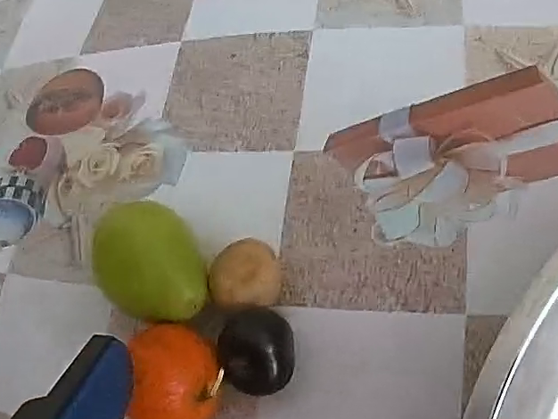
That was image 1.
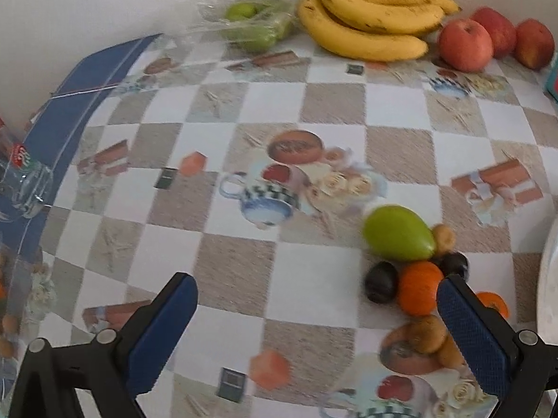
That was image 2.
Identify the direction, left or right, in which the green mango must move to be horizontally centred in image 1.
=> right
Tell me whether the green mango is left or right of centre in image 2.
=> right
